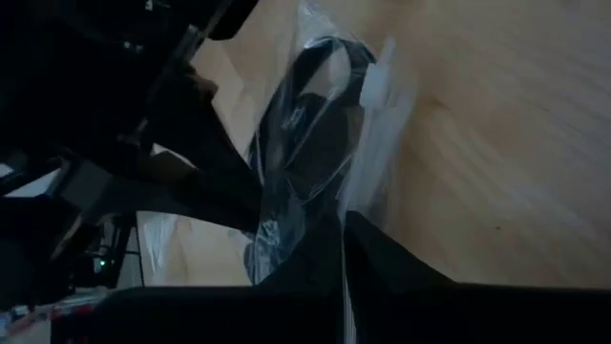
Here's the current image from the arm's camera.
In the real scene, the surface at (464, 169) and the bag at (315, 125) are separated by 7.2 cm, point to point.
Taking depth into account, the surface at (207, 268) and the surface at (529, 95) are 28.7 cm apart.
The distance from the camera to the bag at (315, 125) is 15.6 cm.
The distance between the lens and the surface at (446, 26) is 12.3 cm.
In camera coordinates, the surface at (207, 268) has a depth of 29.9 cm.
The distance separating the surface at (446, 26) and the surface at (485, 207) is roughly 7.3 cm.
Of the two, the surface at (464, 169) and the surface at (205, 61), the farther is the surface at (205, 61).
